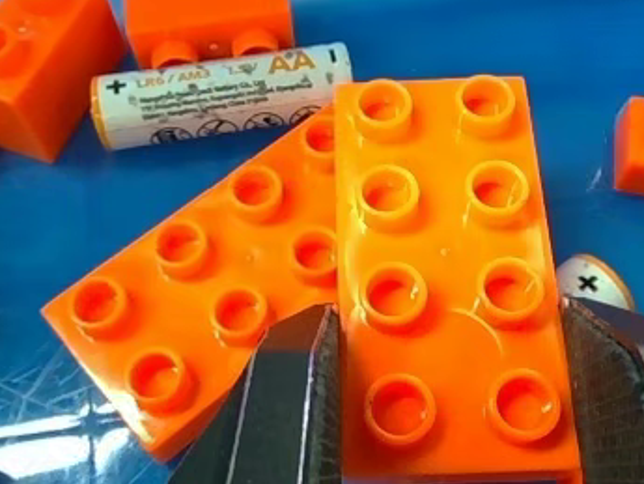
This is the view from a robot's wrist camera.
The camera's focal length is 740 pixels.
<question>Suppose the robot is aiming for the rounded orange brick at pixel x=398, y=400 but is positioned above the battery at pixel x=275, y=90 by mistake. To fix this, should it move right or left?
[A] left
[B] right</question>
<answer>B</answer>
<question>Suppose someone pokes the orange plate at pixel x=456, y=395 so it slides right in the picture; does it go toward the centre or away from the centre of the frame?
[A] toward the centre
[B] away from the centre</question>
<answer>B</answer>
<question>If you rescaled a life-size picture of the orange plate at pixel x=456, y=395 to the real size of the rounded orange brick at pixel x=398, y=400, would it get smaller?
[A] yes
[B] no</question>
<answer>A</answer>
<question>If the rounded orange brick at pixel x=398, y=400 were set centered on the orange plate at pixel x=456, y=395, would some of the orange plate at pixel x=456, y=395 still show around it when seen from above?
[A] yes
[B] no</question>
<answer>A</answer>
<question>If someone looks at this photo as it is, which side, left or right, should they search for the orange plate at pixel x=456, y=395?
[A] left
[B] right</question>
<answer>B</answer>
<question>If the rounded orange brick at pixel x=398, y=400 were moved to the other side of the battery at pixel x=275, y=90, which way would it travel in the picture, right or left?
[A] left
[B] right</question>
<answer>A</answer>
